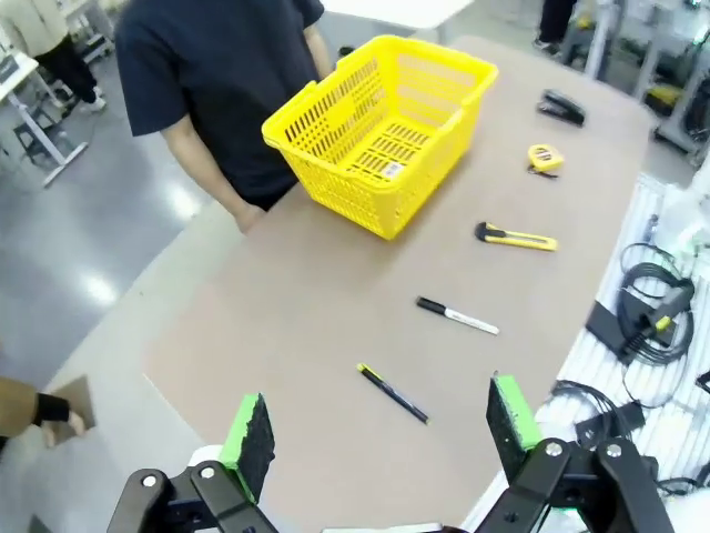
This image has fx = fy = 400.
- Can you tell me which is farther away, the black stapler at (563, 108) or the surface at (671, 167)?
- The surface at (671, 167) is further away.
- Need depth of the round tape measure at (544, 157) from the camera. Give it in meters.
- The depth is 0.721 meters.
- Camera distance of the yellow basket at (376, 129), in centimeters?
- Looks like 81.9 centimeters.
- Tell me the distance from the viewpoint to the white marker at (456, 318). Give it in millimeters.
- The depth is 606 millimeters.
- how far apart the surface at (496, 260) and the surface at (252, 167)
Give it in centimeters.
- It's about 55.8 centimeters.
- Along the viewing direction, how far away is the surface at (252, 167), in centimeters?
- It's roughly 86.5 centimeters from the lens.
